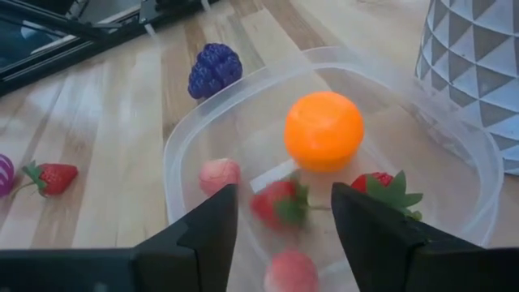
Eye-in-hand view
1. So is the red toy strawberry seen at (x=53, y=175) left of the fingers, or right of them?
Easy: left.
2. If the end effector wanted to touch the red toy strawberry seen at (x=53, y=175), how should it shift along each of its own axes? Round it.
The fingertips will meet the red toy strawberry seen at (x=53, y=175) after a gripper-frame move of 21 cm to the left, 6 cm down and 13 cm forward.
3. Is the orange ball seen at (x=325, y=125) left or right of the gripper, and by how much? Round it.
3 cm to the right to line up with the orange ball seen at (x=325, y=125).
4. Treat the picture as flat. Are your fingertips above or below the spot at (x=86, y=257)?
The fingertips appear above the spot at (x=86, y=257) in the picture.
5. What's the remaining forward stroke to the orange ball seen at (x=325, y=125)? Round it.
It's 6 cm.
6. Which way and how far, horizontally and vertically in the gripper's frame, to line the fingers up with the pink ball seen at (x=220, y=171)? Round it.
Aligning the claw with the pink ball seen at (x=220, y=171) in the tool frame takes 4 cm to the left and 3 cm down.
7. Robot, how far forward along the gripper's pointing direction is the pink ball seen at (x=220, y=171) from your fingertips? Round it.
The pink ball seen at (x=220, y=171): 7 cm.
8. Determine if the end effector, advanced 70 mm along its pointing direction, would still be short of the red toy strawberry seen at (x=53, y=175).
yes
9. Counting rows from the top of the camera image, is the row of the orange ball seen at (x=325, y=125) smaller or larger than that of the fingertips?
The row number is smaller for the orange ball seen at (x=325, y=125).
